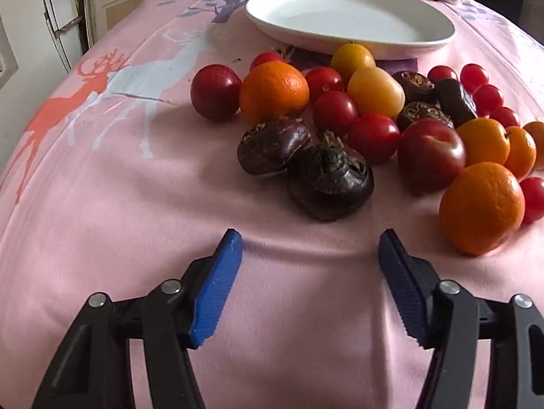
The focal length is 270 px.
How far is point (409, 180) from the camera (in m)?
0.140
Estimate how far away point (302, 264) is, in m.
0.117
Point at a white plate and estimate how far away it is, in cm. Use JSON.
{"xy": [321, 15], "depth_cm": 32.4}
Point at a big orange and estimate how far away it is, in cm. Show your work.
Location: (273, 92)
Opposite edges: (239, 98), (307, 83)
Apparent size = sqrt((307 - 239)^2 + (98 - 83)^2) = 70 px
Real size: about 4.3 cm
Distance from the camera = focal length * real size / apparent size = 270 * 4.3 / 70 = 16.6 cm
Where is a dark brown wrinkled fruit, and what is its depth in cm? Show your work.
Location: (268, 147)
Opposite edges: (237, 156), (310, 136)
Apparent size = sqrt((310 - 237)^2 + (156 - 136)^2) = 76 px
Real size: about 4.0 cm
Distance from the camera = focal length * real size / apparent size = 270 * 4.0 / 76 = 14.2 cm
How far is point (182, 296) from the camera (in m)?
0.067
